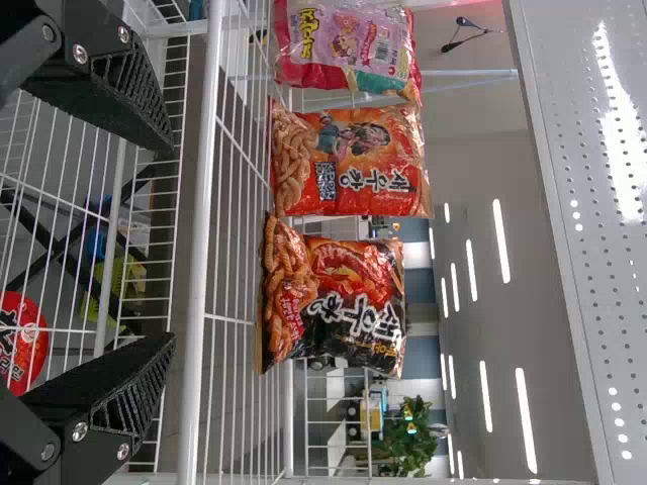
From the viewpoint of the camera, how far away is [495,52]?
1670 millimetres

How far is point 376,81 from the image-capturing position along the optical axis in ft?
1.85

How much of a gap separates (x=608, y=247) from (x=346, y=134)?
1.178ft

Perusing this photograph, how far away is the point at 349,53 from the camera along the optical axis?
0.56 metres

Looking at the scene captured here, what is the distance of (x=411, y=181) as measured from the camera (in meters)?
0.53

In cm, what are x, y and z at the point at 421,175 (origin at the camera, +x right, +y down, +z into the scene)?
(12.6, -8.8, 53.8)

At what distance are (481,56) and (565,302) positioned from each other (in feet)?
4.99

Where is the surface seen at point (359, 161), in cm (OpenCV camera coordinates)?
(4.2, -10.6, 53.4)

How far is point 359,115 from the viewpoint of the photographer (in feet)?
1.84

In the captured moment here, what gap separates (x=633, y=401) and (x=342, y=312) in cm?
34.1

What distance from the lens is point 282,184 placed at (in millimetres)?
519

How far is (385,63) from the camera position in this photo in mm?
558

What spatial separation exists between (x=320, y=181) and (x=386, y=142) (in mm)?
106

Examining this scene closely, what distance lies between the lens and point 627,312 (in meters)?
0.46

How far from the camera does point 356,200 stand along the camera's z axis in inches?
20.73

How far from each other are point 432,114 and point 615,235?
1250 mm

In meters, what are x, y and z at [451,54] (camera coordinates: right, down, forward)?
(0.529, -0.802, 1.699)

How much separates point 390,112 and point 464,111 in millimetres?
1194
